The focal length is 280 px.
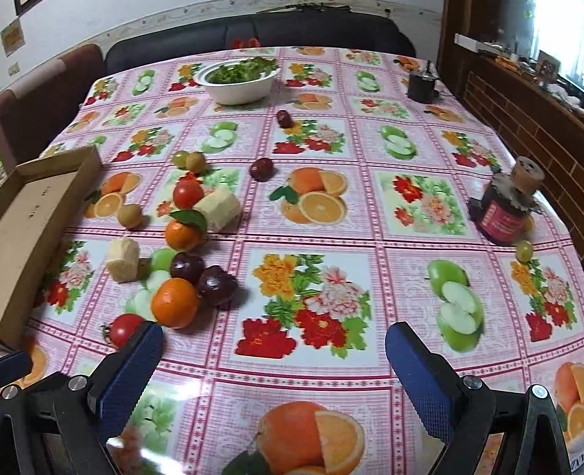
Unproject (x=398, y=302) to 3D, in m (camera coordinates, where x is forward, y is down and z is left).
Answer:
(0.199, 0.049, -0.082)

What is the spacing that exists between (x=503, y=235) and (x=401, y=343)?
21.9cm

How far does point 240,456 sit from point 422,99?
59.7 centimetres

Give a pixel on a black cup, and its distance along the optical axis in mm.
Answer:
(423, 86), 440 mm

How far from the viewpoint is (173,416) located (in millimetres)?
140

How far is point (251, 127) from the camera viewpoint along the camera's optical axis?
1.244 feet

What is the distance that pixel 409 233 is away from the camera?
9.79 inches

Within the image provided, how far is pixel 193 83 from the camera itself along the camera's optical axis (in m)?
0.496

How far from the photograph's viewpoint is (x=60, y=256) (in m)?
0.227

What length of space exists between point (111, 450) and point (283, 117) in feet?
1.356

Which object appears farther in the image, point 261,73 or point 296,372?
point 261,73

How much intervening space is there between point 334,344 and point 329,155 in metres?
0.232

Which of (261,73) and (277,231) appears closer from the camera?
(277,231)

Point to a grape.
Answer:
[523,250]

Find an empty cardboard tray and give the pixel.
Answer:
[12, 241]

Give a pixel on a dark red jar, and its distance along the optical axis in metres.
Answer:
(504, 213), 0.211 metres

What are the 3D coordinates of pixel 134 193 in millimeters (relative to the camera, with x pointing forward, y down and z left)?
(292, -53, 186)

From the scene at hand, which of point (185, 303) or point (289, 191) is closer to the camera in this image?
point (185, 303)

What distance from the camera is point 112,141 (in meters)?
0.385

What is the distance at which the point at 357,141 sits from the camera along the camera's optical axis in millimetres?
355

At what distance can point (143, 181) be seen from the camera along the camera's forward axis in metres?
0.308
